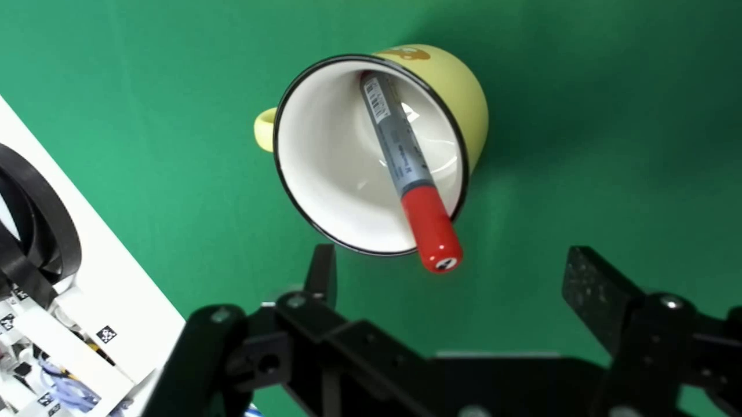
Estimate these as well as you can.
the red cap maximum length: 4 centimeters.
